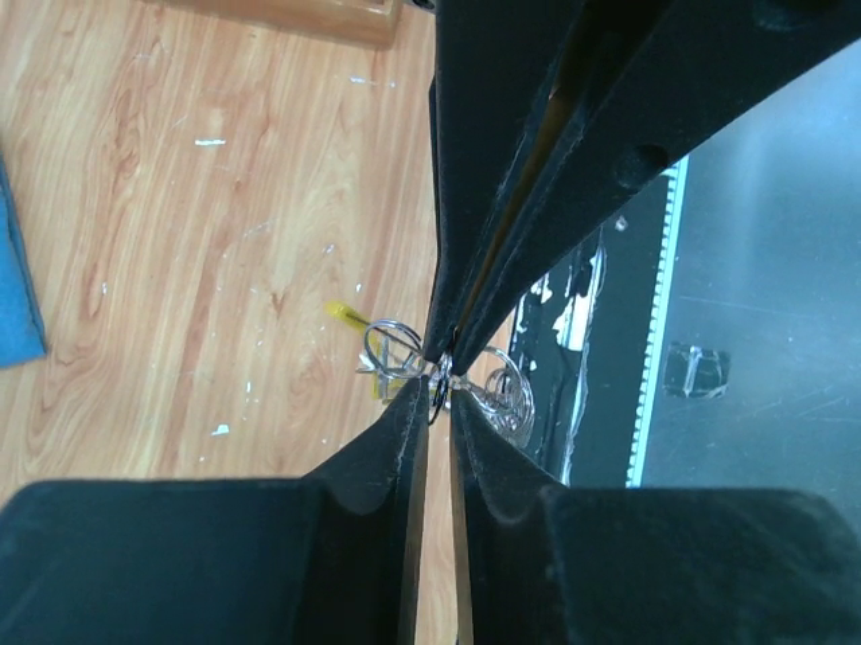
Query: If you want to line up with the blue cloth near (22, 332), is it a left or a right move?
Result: left
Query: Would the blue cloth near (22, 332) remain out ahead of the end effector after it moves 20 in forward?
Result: nope
